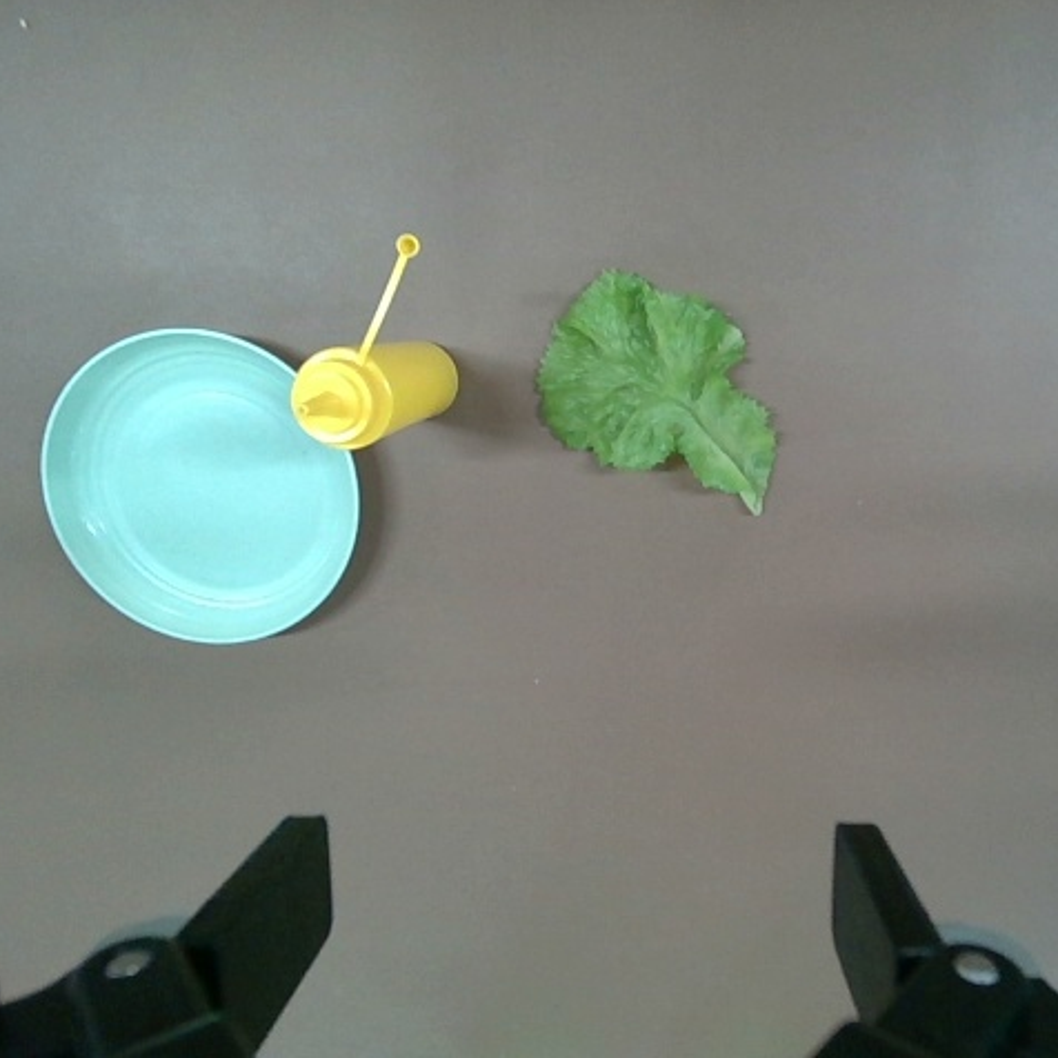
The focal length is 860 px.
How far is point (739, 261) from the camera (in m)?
0.518
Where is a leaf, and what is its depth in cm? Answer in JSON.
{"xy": [632, 381], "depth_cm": 52.7}
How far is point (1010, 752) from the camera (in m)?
0.586
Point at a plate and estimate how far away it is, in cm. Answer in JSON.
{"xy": [203, 514], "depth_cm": 55.4}
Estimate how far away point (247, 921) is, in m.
0.119
